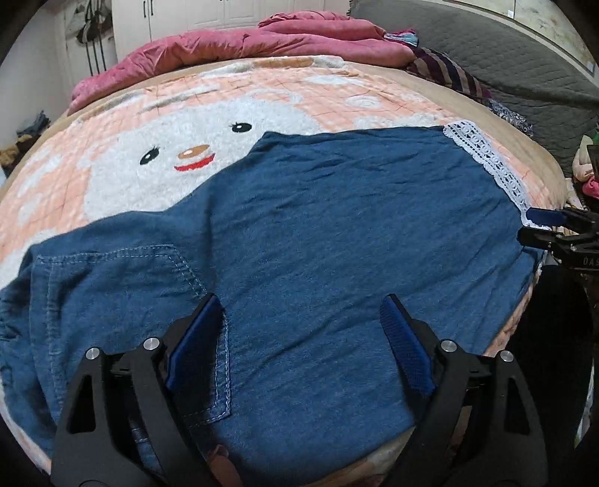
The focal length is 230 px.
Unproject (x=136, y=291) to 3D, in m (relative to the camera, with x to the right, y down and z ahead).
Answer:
(-0.082, 0.026, 0.092)

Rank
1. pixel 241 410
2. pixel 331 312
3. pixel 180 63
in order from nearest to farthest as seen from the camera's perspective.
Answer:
pixel 241 410 < pixel 331 312 < pixel 180 63

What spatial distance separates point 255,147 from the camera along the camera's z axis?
0.178 meters

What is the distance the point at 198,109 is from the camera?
0.293 metres

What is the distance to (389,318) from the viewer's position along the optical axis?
0.319 feet

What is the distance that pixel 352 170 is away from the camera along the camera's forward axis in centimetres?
17.6

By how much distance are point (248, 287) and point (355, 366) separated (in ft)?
0.212

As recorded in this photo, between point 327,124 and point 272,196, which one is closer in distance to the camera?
point 272,196

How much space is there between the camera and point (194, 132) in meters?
0.242

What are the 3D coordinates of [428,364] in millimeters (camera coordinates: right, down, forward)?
(44, 42, 60)

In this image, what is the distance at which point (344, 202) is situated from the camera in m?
0.155

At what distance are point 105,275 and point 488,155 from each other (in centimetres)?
38.4

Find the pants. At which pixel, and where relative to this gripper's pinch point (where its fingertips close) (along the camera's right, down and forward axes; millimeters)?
(337,232), offset (23, -38, 9)

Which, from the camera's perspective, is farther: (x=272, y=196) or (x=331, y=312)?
(x=272, y=196)

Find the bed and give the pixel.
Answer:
[499, 131]

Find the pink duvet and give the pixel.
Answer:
[261, 41]

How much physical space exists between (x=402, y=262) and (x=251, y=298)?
8.9cm

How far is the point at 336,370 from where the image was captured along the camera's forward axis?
90 millimetres

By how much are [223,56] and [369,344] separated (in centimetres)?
103.2

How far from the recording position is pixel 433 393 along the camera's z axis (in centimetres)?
5.0
